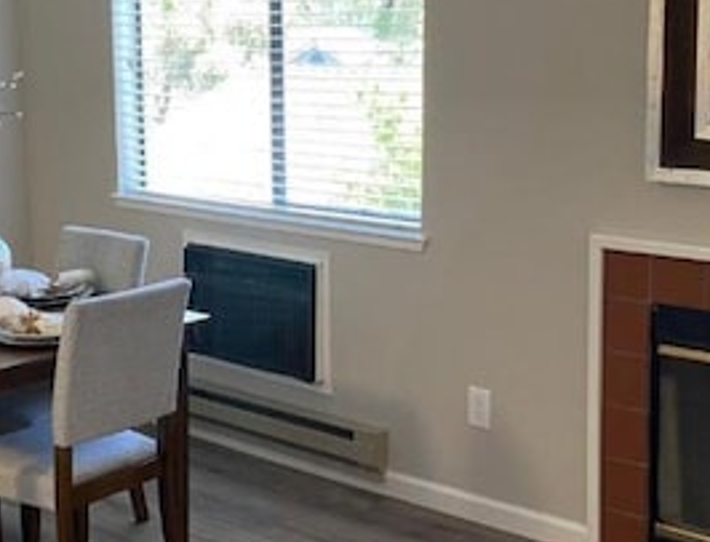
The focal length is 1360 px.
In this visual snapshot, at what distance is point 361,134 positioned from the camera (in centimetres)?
439

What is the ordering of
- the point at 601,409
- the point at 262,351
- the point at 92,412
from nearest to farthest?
the point at 92,412 → the point at 601,409 → the point at 262,351

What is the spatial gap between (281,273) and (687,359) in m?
1.46

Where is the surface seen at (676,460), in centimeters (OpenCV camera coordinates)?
(85, 50, 377)

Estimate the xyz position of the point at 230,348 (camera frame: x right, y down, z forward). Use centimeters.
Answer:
(-44, 27, 481)

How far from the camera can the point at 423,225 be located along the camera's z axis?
13.8 ft

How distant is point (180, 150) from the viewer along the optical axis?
5009mm

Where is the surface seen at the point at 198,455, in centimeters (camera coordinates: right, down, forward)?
(-55, 64, 479)

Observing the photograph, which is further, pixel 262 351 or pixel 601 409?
pixel 262 351

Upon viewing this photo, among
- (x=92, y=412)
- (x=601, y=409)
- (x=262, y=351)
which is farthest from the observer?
(x=262, y=351)

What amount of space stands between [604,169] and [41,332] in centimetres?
156

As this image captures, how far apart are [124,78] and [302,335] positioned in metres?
1.28

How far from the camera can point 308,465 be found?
15.2 feet

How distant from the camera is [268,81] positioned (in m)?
4.65

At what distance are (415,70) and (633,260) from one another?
94cm

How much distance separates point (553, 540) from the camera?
13.3 ft

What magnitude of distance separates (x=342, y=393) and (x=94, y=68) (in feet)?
5.39

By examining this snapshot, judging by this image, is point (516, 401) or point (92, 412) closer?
point (92, 412)

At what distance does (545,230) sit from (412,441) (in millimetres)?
864

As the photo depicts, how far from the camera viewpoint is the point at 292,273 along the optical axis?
4572 mm

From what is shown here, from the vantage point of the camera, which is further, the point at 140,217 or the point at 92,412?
the point at 140,217

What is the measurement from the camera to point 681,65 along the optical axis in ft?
11.7

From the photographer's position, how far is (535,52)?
384 centimetres
